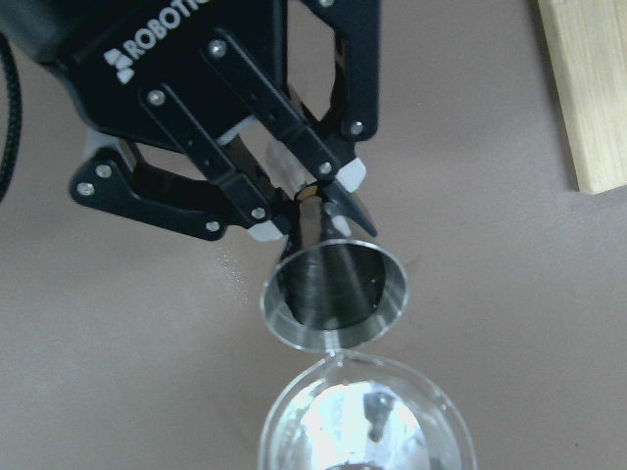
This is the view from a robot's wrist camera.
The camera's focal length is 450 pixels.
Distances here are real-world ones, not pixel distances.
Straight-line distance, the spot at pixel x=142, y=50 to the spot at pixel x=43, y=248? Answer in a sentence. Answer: The spot at pixel x=142, y=50 and the spot at pixel x=43, y=248 sit about 28.1 cm from each other.
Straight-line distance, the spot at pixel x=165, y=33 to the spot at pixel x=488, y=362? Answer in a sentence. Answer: The spot at pixel x=165, y=33 and the spot at pixel x=488, y=362 sit about 34.6 cm from each other.
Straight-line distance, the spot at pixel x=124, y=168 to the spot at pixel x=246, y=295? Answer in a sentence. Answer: The spot at pixel x=124, y=168 and the spot at pixel x=246, y=295 sit about 20.9 cm from each other.
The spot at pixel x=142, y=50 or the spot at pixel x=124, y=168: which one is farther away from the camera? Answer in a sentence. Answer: When the spot at pixel x=142, y=50 and the spot at pixel x=124, y=168 are compared by camera distance, the farther is the spot at pixel x=124, y=168.
